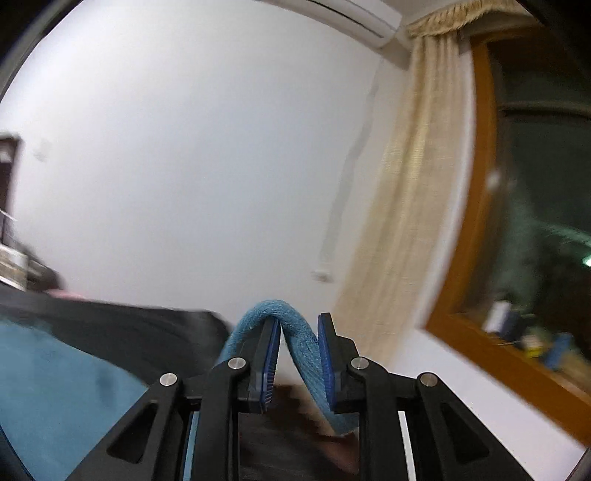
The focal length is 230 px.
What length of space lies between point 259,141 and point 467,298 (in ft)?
3.262

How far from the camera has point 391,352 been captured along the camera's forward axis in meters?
0.840

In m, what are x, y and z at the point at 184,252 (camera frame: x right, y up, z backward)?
(-0.447, 0.033, -0.811)

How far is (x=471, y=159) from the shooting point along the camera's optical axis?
0.647m

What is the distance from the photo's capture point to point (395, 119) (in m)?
0.919

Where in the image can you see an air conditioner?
[369,15]

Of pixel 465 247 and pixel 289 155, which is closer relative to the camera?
pixel 465 247

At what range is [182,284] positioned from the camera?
2.756 ft

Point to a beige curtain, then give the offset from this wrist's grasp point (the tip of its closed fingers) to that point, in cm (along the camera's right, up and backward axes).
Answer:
(413, 177), offset (49.5, 39.6, -71.8)

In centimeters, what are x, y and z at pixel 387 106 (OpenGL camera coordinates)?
(44.1, 76.9, -88.0)

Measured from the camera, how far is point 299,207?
2.992 feet

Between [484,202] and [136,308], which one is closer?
[136,308]

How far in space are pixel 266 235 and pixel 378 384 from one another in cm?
86.3

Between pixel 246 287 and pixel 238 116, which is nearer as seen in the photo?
pixel 238 116

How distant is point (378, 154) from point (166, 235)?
0.998 m

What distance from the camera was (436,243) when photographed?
2.583ft

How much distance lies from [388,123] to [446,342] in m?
1.015

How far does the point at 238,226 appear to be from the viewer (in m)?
0.855

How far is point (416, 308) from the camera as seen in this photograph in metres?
0.826
